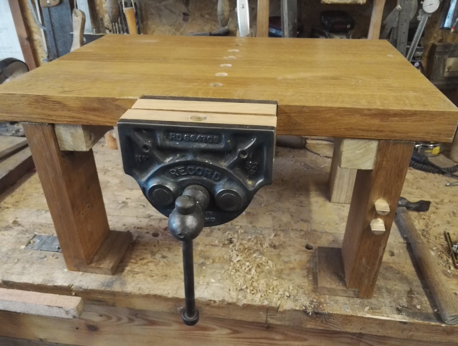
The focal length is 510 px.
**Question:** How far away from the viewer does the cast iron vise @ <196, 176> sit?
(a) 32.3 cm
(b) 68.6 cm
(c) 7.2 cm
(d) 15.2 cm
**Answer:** b

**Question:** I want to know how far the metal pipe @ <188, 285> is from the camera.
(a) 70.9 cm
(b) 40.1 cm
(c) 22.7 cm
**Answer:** a

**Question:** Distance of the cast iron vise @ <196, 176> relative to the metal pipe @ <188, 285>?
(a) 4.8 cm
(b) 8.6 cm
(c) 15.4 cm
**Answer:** c

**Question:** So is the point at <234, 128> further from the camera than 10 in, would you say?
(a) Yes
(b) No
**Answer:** a

